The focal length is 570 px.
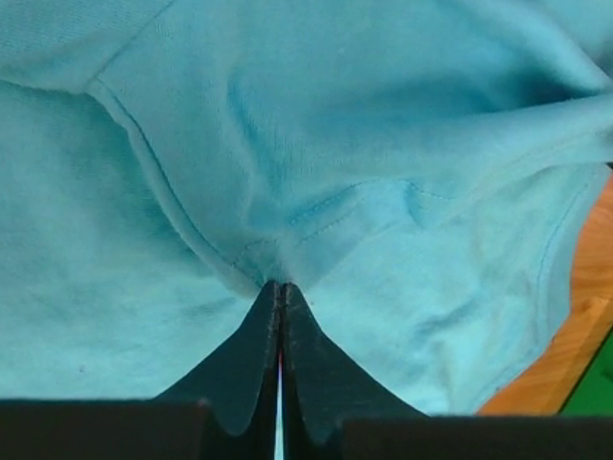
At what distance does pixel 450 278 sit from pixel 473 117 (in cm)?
7.7

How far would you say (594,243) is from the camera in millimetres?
279

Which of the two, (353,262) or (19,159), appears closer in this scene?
(19,159)

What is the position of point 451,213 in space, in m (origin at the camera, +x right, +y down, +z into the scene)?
(0.045, -0.005, 0.180)

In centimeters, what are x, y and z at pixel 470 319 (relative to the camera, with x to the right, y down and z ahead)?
(6.9, 3.7, 24.2)

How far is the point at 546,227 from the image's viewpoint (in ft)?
0.80

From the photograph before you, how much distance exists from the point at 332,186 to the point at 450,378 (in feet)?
0.45

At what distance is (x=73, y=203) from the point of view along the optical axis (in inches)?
5.01

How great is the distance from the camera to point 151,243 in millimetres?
143

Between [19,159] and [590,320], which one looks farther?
[590,320]

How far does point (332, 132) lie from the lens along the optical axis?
147 mm

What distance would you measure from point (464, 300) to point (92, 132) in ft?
0.55

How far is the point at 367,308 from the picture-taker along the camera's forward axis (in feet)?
0.67

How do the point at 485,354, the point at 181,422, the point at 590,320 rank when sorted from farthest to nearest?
1. the point at 590,320
2. the point at 485,354
3. the point at 181,422

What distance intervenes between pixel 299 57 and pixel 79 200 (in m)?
0.06

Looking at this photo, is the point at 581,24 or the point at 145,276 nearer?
the point at 145,276

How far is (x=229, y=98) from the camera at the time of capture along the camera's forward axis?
0.13m

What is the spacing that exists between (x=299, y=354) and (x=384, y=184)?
82 millimetres

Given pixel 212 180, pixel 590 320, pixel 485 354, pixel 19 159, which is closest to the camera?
pixel 19 159

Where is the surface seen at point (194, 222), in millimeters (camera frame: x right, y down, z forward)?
(-28, -2, 144)

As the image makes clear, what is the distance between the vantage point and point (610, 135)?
0.635 feet

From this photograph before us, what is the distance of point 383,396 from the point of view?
0.08 meters

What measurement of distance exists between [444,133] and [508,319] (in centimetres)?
13.0
